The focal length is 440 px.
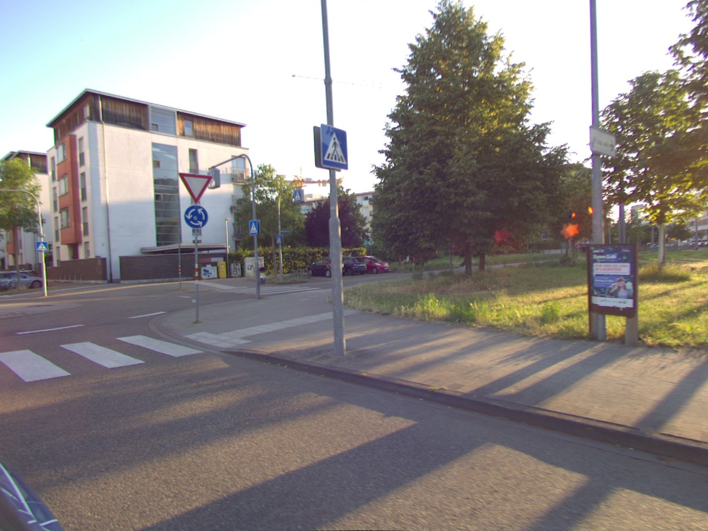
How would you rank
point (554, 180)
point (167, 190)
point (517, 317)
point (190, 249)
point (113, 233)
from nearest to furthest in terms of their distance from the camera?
point (517, 317) → point (554, 180) → point (190, 249) → point (113, 233) → point (167, 190)

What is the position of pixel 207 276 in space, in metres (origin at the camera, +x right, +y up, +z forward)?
(-11.04, -0.84, 33.66)

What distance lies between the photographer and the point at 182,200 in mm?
40523

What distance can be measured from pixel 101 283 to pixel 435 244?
28.9 metres

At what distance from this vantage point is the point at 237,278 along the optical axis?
3522 cm

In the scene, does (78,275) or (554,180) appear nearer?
(554,180)

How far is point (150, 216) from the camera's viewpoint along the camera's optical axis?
3844 centimetres

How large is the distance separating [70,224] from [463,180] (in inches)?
1427

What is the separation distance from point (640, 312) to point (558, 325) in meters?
2.02

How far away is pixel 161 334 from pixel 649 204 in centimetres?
1936

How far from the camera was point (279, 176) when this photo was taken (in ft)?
103

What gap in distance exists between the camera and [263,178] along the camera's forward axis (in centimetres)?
3047

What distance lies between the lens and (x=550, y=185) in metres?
15.2

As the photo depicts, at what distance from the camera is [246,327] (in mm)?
10432

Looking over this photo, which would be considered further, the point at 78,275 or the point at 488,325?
the point at 78,275

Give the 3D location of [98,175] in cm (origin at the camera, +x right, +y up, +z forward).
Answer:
(-2030, 694, 3561)

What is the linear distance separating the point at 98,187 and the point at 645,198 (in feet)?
121

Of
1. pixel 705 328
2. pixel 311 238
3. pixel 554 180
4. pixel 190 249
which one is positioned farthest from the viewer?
pixel 311 238

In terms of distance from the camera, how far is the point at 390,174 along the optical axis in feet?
50.8

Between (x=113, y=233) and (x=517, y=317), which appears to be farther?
(x=113, y=233)

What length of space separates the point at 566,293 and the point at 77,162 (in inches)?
1532

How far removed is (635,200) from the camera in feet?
62.6

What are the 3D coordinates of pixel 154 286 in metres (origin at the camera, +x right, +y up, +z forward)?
(-13.69, -1.37, 30.66)
